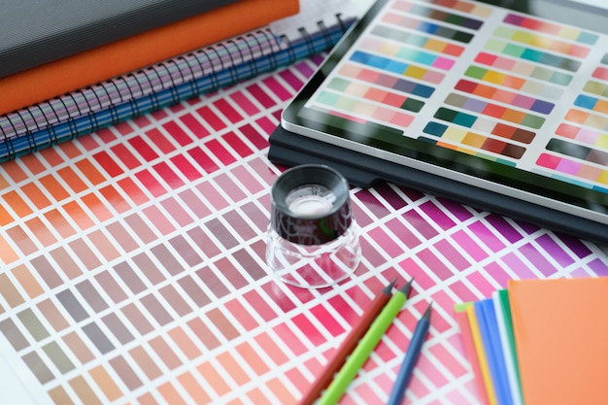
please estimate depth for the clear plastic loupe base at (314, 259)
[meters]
Around 0.646 m.

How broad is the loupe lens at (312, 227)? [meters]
Around 0.037 m.

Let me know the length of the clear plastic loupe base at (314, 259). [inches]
Around 1.6 in.

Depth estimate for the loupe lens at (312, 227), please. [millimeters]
Around 610 mm.

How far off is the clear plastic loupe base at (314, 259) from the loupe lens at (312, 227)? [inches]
Around 1.5 in.

